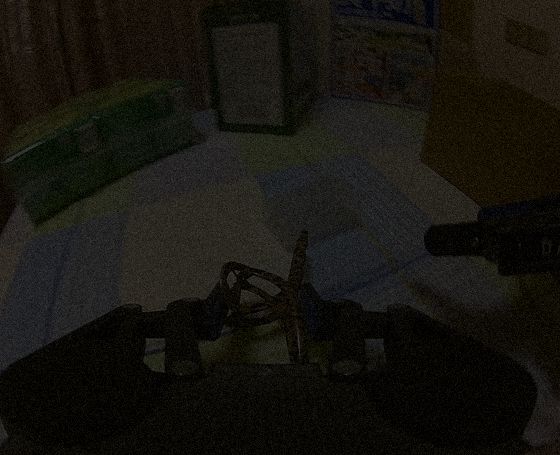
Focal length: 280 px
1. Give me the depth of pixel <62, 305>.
about 0.171 meters
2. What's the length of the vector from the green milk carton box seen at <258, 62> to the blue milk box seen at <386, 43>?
about 0.297 meters
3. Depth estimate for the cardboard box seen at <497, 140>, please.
about 0.208 meters
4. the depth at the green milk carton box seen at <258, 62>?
about 0.322 meters
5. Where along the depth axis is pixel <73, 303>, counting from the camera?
about 0.173 meters
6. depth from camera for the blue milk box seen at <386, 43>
about 0.430 meters
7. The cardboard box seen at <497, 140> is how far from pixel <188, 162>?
about 0.363 meters
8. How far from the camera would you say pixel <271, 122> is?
about 0.378 meters
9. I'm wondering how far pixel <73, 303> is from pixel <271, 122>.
about 0.334 meters
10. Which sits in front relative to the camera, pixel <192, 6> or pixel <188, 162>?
pixel <188, 162>
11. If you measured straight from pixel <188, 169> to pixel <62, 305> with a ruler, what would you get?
about 0.214 meters
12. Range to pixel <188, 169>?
about 0.322 meters
